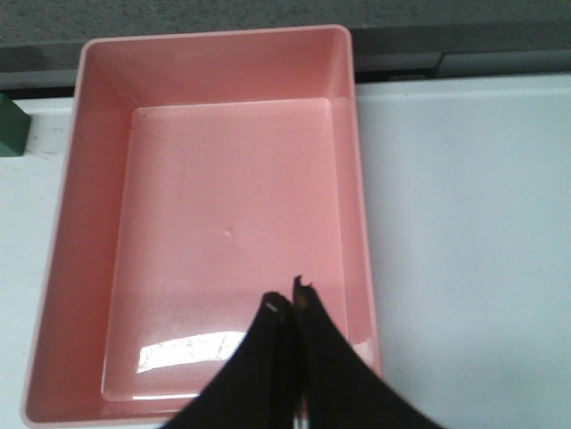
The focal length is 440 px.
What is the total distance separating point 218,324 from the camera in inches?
15.92

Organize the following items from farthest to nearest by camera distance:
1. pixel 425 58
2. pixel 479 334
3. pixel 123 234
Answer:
pixel 425 58, pixel 123 234, pixel 479 334

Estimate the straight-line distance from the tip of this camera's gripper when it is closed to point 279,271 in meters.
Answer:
0.31

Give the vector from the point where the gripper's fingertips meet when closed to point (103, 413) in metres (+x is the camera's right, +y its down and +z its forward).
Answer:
(-0.140, 0.127, 0.221)

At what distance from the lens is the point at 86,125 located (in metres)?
0.39

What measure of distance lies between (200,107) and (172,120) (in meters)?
0.03

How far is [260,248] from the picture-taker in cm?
43.0

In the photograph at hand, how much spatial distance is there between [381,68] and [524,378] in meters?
0.34

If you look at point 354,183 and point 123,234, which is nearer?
point 354,183

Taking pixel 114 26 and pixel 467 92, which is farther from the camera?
pixel 467 92

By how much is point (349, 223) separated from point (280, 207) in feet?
0.28

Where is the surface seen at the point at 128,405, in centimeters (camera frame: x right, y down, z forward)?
(-13.1, 17.0, 37.5)

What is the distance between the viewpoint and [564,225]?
431 mm

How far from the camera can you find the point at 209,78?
17.48 inches

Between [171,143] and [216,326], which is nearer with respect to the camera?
[216,326]

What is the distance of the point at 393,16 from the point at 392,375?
1.065ft

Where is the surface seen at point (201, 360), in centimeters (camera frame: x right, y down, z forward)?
(-7.3, 13.9, 39.3)

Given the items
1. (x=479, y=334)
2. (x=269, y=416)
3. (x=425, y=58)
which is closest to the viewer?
(x=269, y=416)

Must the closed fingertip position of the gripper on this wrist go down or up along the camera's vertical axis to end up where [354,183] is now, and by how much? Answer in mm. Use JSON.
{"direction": "up", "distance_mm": 49}

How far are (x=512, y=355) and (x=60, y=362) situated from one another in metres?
0.37

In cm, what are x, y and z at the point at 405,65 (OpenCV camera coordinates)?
(13.5, -15.2, 48.7)

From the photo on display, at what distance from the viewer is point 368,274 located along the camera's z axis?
0.32 metres

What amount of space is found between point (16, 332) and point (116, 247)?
0.12 metres

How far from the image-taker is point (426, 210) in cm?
44.1

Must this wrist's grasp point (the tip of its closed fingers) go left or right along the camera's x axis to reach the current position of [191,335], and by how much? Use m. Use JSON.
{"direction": "left", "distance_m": 0.086}

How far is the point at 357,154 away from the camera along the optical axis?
354 millimetres

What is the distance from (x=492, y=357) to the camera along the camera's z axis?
15.40 inches
